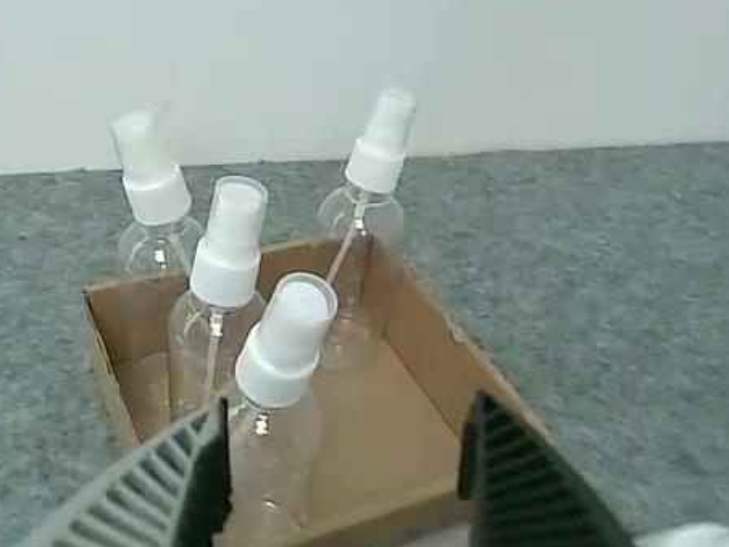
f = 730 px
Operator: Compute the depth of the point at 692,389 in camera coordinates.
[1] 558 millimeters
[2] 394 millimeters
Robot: 2
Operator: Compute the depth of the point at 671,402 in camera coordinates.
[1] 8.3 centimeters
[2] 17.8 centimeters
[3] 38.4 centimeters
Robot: 3
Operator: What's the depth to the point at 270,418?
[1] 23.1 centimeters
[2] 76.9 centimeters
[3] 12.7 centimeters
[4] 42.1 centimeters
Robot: 1
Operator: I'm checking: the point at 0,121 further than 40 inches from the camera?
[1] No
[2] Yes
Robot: 1
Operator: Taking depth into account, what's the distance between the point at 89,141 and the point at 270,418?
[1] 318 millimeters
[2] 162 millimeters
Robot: 1
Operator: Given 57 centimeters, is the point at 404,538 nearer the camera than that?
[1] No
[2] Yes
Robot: 2
